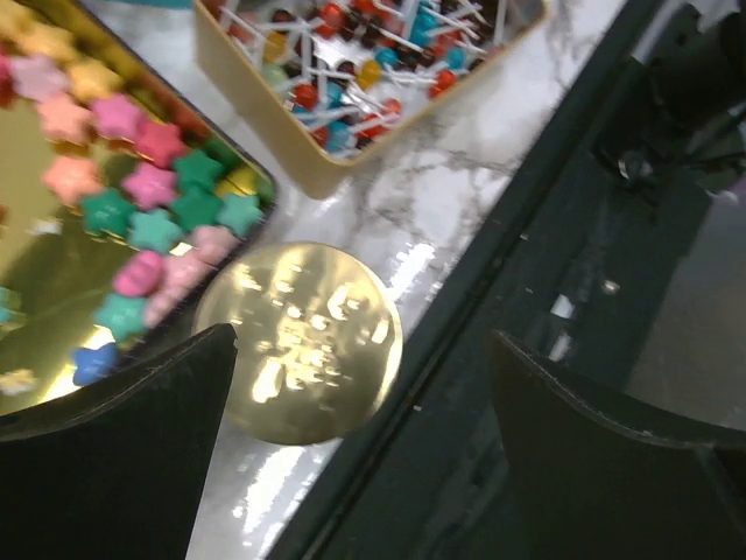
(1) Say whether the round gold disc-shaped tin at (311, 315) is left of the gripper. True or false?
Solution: True.
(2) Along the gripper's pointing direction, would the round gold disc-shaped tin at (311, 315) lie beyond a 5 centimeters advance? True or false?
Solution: False.
